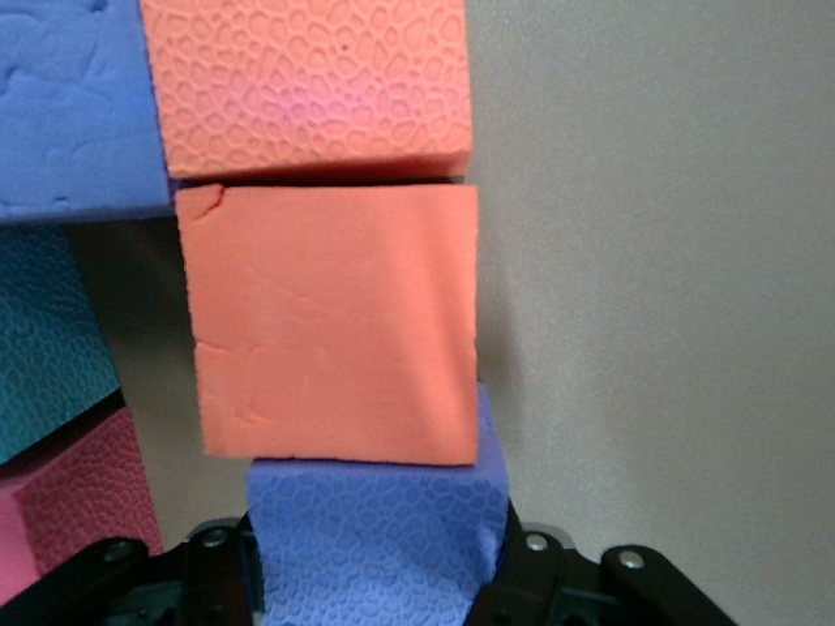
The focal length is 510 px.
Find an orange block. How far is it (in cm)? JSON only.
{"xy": [332, 296], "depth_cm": 10.6}
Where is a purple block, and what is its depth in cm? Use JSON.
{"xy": [386, 544], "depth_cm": 11.5}
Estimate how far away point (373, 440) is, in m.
0.112
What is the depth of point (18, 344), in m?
0.131
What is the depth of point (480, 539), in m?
0.114
